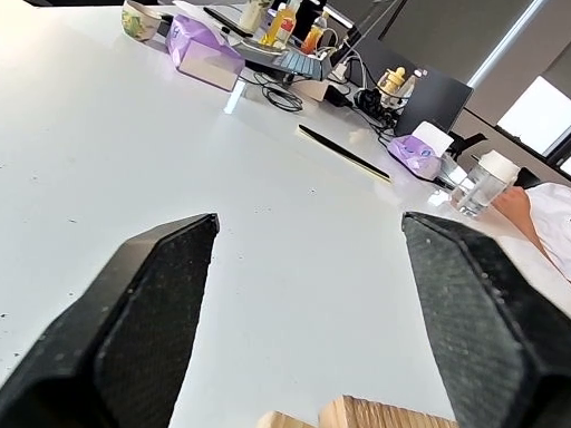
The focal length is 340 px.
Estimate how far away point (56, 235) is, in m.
0.199
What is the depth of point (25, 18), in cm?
39.1
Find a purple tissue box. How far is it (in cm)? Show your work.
Position in the image: (202, 55)
Edges: (168, 37), (241, 68)
Apparent size = √((241 - 168)² + (68 - 37)²) = 79 px
True size ≈ 12.4 cm
Depth = focal length × true size / apparent size = 340 × 12.4 / 79 = 53.4 cm
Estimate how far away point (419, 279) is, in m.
0.090
